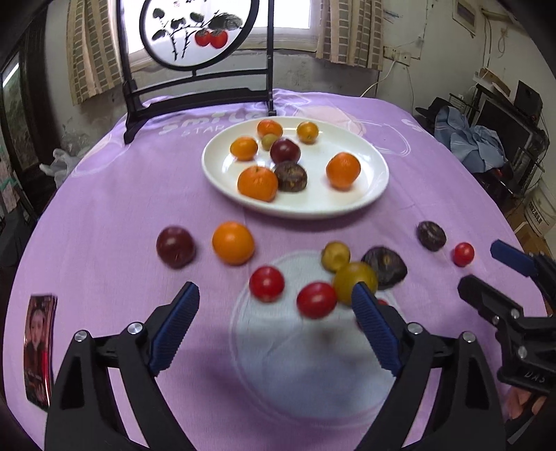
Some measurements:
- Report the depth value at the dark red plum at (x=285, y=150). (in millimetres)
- 262 millimetres
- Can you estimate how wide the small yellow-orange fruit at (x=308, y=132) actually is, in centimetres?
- 3.7 centimetres
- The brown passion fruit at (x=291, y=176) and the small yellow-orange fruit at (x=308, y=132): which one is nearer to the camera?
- the brown passion fruit
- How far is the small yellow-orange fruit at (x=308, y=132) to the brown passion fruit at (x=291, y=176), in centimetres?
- 12.9 centimetres
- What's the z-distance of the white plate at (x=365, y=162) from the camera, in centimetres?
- 29.3 centimetres
